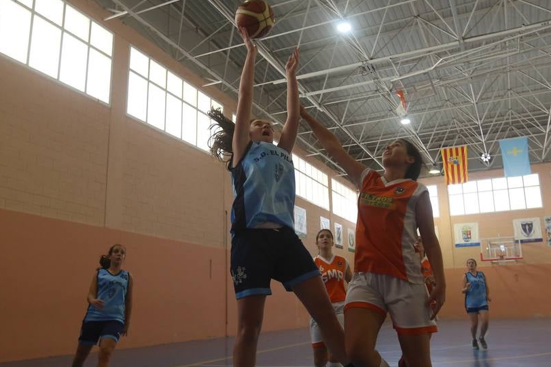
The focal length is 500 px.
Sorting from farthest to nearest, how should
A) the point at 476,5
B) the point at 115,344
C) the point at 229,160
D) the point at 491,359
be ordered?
the point at 476,5 > the point at 491,359 > the point at 115,344 > the point at 229,160

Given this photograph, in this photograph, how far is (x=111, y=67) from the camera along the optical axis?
41.2 ft

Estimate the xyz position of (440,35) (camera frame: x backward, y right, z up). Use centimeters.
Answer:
(-1676, 546, 490)

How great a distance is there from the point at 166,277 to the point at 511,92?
15.7 meters

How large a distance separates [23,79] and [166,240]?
536cm

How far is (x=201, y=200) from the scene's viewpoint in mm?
15292

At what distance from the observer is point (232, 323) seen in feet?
51.3

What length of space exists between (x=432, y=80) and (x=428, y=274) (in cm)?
1169

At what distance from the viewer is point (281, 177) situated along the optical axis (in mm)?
2834

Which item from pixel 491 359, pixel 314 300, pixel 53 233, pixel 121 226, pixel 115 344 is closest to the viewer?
pixel 314 300

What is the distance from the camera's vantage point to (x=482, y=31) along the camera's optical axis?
16.9m

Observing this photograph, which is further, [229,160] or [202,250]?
[202,250]

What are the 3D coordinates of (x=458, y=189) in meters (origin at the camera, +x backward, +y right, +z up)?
(-27.85, 10.16, -0.35)

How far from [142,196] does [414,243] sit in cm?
1095

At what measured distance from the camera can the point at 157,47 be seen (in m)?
14.4

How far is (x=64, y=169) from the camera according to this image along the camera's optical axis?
1081 centimetres

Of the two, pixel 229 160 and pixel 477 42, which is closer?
pixel 229 160

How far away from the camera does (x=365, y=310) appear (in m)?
2.69

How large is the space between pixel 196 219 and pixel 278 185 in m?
12.5

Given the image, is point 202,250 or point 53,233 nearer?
point 53,233

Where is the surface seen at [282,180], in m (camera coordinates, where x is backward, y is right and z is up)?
(-2.83, 0.04, 0.01)

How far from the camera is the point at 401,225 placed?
281 centimetres

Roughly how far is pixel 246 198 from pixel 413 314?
1.07 meters
